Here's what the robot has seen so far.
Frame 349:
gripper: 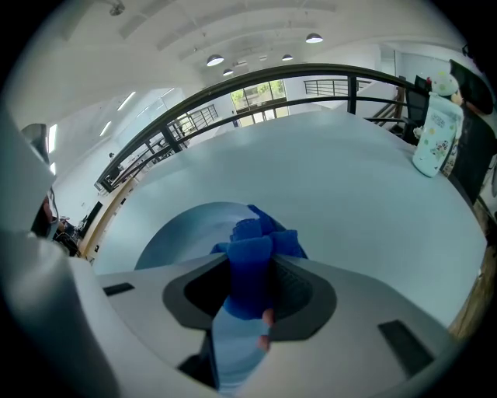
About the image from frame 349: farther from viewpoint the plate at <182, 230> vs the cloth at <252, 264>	The plate
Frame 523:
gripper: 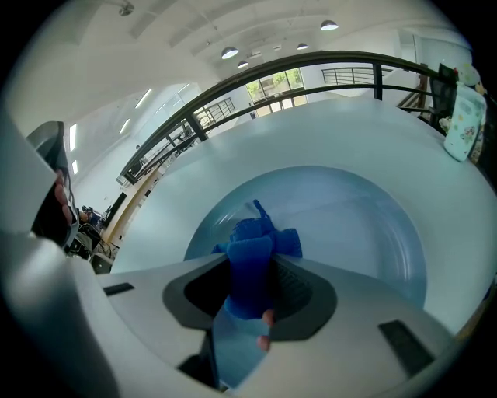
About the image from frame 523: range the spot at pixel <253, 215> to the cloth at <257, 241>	7.8 cm
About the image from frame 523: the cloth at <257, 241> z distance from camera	8.9 cm
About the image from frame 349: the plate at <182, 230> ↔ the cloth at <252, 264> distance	15.0 cm
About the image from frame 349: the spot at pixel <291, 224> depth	14.8 cm
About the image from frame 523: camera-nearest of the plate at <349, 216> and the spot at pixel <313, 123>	The plate at <349, 216>
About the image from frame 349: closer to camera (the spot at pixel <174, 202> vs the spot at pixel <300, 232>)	The spot at pixel <300, 232>
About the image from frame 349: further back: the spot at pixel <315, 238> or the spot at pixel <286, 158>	The spot at pixel <286, 158>
